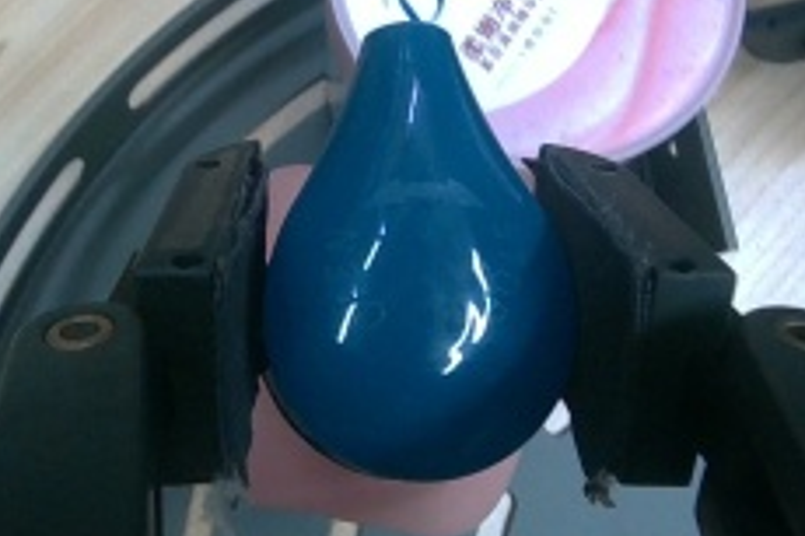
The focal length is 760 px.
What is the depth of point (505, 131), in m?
0.164
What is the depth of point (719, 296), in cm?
7.4
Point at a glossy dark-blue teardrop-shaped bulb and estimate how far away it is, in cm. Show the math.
Position in the image: (418, 334)
Opposite edges: (421, 26), (421, 478)
Size in the image = 478 - 26 = 452 px
Actual size ≈ 5.6 cm
Depth = focal length × actual size / size in the image = 760 × 5.6 / 452 = 9.4 cm
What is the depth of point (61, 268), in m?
0.223
